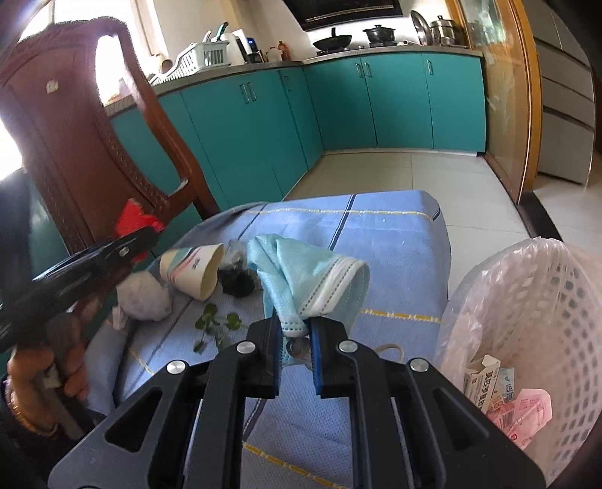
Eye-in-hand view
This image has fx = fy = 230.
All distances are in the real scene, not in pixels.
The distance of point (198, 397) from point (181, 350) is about 20.8 cm.
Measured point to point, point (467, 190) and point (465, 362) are 127.4 cm apart.
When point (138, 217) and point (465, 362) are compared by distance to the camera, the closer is point (465, 362).
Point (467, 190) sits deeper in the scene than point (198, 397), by 93.4 cm.
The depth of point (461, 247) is 75.0 cm.
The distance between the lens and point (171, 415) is 4.2 cm.
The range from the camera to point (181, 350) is 22.6 cm.
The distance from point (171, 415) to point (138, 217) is 19.3 cm.
